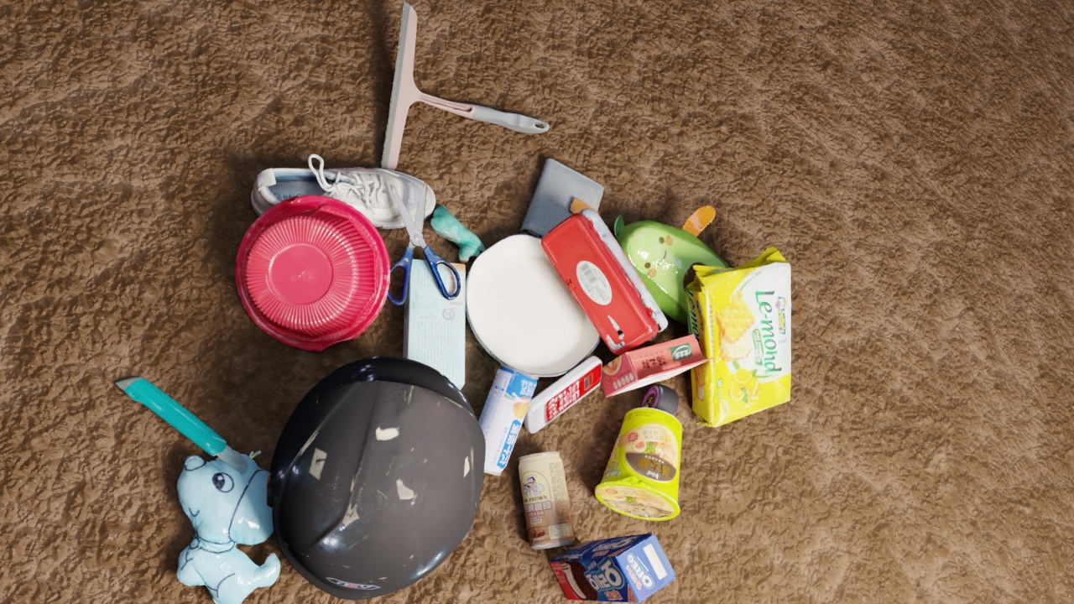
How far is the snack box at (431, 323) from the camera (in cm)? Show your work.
Edge pixels: (413, 259), (460, 388)
True size ≈ 18.1 cm
Apparent size = √((460 - 413)² + (388 - 259)²) = 137 px
Focal length ≈ 770 px
Distance = focal length · true size / apparent size = 770 · 18.1 / 137 = 101.7 cm
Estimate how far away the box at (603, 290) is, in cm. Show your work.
Edge pixels: (563, 220), (643, 343)
True size ≈ 20.5 cm
Apparent size = √((643 - 563)² + (343 - 220)²) = 147 px
Distance = focal length · true size / apparent size = 770 · 20.5 / 147 = 107.4 cm
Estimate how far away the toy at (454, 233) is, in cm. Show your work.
Edge pixels: (434, 209), (476, 256)
True size ≈ 8.8 cm
Apparent size = √((476 - 434)² + (256 - 209)²) = 63 px
Distance = focal length · true size / apparent size = 770 · 8.8 / 63 = 107.6 cm
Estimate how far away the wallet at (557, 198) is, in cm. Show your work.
Edge pixels: (565, 165), (538, 238)
True size ≈ 11.6 cm
Apparent size = √((565 - 538)² + (238 - 165)²) = 78 px
Distance = focal length · true size / apparent size = 770 · 11.6 / 78 = 114.5 cm
